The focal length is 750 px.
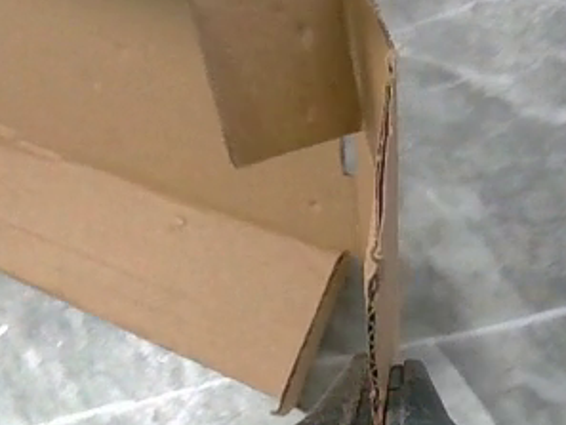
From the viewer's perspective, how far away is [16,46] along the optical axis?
9.84 inches

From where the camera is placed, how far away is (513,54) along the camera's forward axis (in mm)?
230

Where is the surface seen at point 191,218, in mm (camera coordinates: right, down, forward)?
(-28, 2, 244)

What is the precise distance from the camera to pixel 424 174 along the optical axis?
0.753 ft

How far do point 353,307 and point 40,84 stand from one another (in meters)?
0.120

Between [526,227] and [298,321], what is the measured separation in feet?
0.237

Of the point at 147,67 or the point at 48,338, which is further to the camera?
the point at 48,338

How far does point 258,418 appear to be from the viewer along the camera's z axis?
226 millimetres

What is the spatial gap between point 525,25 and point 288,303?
114 millimetres

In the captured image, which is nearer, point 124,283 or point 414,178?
point 414,178

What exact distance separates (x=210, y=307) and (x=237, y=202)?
0.033 meters

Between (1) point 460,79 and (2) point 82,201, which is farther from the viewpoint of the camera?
(2) point 82,201

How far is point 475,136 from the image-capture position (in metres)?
0.226

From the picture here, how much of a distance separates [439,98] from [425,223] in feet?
0.137

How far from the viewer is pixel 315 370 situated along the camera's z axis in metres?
0.223

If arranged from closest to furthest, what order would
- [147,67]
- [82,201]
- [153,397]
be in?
1. [147,67]
2. [153,397]
3. [82,201]

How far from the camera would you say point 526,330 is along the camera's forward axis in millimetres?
200

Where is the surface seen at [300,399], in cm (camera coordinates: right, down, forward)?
(0.5, 5.6, 22.3)

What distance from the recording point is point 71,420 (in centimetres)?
25.3

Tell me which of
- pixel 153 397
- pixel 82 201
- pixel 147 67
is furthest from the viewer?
pixel 82 201

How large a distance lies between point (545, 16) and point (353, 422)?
0.170 metres

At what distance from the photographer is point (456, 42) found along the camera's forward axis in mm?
240

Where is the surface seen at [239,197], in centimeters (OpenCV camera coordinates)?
(-1.2, -0.4, 23.2)
